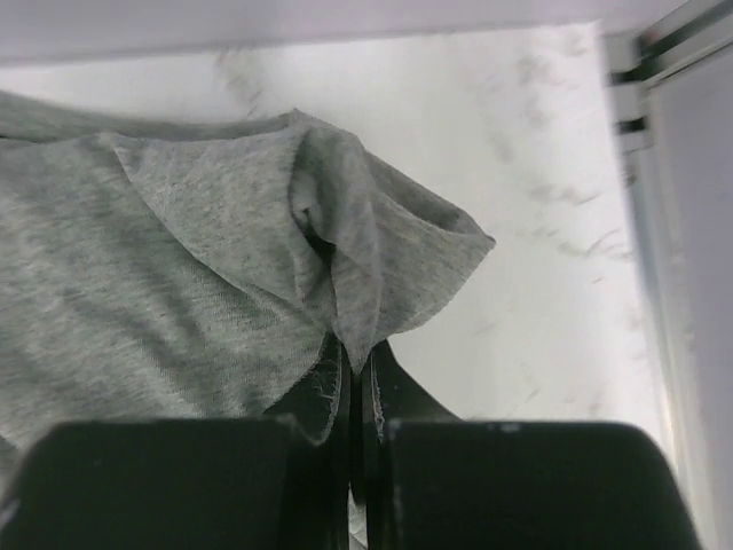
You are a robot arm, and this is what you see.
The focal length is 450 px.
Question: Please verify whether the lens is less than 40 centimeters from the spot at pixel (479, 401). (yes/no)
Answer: Yes

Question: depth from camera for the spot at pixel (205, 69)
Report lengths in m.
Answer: 0.205 meters

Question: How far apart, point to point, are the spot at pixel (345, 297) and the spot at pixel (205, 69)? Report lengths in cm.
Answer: 14.1 centimeters

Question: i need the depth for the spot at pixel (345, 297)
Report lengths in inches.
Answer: 5.3 inches

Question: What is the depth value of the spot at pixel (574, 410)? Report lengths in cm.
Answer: 24.2 centimeters

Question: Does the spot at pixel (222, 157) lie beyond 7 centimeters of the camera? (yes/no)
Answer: Yes

